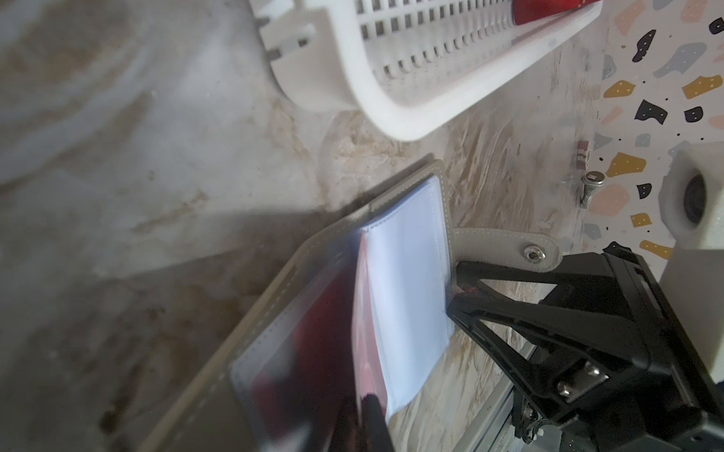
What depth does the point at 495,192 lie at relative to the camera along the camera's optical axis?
8.93 inches

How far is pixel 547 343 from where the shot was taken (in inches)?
6.03

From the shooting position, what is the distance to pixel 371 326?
116 millimetres

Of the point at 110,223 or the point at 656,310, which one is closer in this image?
the point at 110,223

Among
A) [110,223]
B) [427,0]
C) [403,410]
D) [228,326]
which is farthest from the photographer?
[403,410]

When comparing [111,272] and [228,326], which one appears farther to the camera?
[228,326]

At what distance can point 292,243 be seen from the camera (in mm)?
100

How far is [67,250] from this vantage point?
6.0 cm

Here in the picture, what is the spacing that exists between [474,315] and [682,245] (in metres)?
0.091

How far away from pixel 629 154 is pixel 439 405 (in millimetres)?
593

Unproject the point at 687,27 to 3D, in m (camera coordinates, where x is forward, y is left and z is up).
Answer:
(0.481, -0.490, 0.280)

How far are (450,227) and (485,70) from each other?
0.085 m

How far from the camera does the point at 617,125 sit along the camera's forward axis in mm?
553

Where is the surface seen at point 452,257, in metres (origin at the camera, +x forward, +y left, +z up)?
(0.174, -0.051, -0.017)

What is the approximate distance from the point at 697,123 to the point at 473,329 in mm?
602

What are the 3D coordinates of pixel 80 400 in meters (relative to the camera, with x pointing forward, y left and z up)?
(0.064, 0.060, -0.035)

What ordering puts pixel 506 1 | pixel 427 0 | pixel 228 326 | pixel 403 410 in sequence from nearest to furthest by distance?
pixel 228 326 < pixel 427 0 < pixel 403 410 < pixel 506 1

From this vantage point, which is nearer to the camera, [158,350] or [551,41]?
[158,350]

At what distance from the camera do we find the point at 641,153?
1.772 feet

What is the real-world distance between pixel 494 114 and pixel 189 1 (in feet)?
0.617

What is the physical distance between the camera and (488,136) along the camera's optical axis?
0.205 metres

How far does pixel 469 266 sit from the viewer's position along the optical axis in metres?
0.174

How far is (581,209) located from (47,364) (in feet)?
2.050
